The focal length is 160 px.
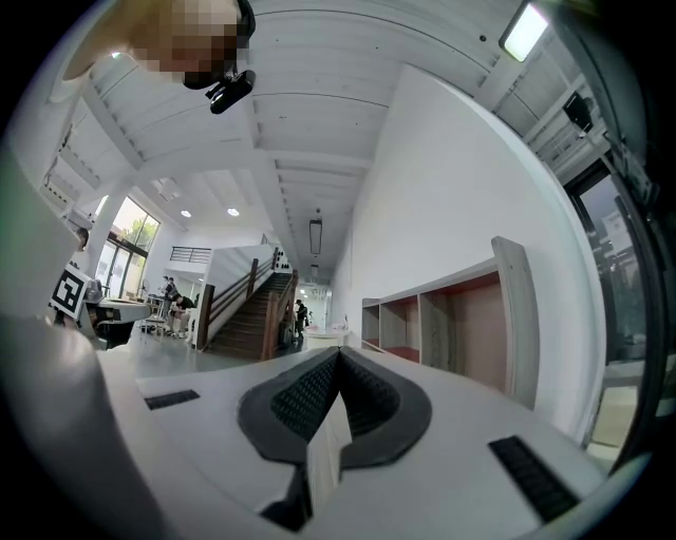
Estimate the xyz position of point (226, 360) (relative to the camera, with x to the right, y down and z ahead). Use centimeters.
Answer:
(-191.3, 155.9, 211.9)

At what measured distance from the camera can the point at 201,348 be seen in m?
2.238

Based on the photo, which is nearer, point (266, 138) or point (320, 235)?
point (266, 138)

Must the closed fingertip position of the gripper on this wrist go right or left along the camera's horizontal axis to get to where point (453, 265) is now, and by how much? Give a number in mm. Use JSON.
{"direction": "right", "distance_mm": 376}

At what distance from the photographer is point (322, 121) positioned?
1.201 meters

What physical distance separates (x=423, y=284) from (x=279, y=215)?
2.473 metres

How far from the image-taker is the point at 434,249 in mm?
554

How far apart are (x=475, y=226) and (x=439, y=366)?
41.8 centimetres

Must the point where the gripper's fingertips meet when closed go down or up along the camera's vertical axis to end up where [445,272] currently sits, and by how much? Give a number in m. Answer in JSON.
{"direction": "up", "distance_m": 0.037}

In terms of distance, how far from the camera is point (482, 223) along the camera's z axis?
344mm

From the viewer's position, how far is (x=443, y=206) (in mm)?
508

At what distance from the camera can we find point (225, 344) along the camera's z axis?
2.615m

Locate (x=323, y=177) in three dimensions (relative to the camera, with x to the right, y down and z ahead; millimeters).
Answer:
(-216, -1197, 1929)

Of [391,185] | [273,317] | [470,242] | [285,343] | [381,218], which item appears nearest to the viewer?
[470,242]

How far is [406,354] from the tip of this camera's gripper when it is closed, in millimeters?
562

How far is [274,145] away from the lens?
4.368 feet

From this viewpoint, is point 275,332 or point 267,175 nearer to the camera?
point 267,175

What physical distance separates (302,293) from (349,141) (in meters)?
5.680

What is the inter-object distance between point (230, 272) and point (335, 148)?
3.650 metres

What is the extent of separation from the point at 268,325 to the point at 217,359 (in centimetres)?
109.2

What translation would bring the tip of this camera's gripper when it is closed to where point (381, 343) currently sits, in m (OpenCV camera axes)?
(0.195, 0.287, 0.557)

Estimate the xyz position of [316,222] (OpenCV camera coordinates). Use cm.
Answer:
(-35.3, -68.7, 229.9)

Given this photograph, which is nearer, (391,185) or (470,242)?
(470,242)

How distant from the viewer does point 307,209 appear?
2.534 meters

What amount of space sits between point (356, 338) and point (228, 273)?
3.478m

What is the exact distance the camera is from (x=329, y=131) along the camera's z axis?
129.5cm

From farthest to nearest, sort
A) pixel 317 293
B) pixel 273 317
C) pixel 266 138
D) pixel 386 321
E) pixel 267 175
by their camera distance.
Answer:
pixel 317 293
pixel 273 317
pixel 267 175
pixel 266 138
pixel 386 321
